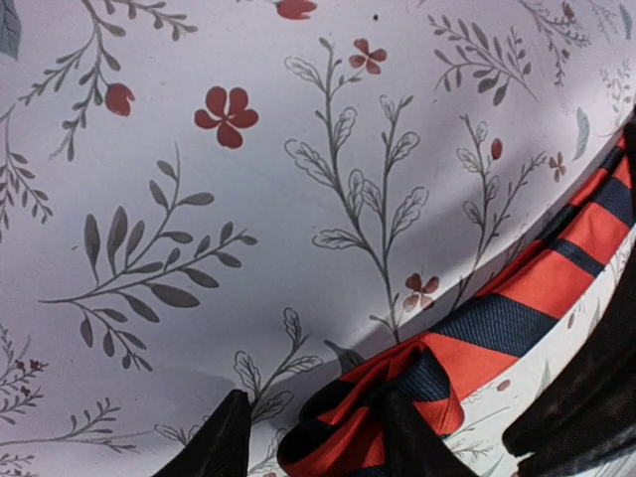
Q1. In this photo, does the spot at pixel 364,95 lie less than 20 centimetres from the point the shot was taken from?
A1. yes

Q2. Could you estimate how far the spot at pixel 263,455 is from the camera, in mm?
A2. ~99 millimetres

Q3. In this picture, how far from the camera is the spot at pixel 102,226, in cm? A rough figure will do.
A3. ~8 centimetres

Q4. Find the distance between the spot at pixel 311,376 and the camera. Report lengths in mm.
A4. ~99 millimetres

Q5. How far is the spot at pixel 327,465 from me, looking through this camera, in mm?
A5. ~82 millimetres

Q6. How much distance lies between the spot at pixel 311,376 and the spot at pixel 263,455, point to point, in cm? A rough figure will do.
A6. ~4 centimetres

